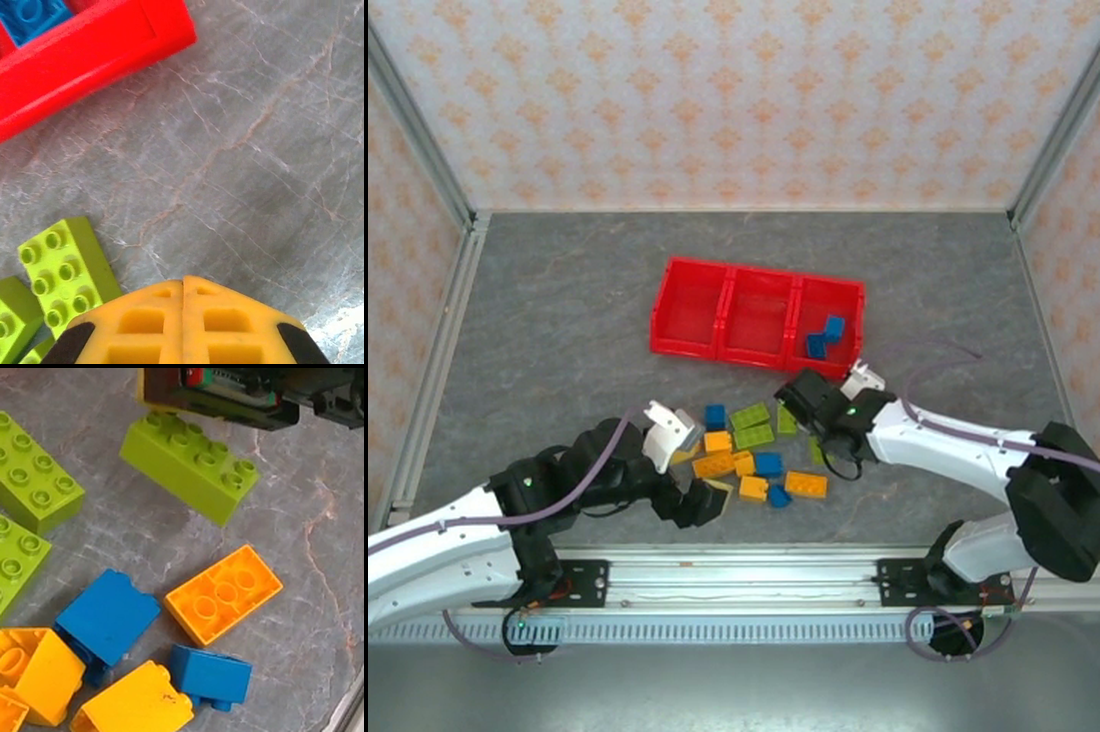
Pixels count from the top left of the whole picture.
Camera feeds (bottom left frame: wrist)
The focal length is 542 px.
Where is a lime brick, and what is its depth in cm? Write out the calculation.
Pixel: (190, 463)
Edges: (130, 425), (242, 498)
Apparent span = √((242 - 130)² + (498 - 425)²) = 134 px
True span ≈ 6.2 cm
Depth = focal length × true span / apparent span = 542 × 6.2 / 134 = 25.1 cm
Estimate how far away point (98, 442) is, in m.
0.323
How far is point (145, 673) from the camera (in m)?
0.234
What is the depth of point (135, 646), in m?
0.273
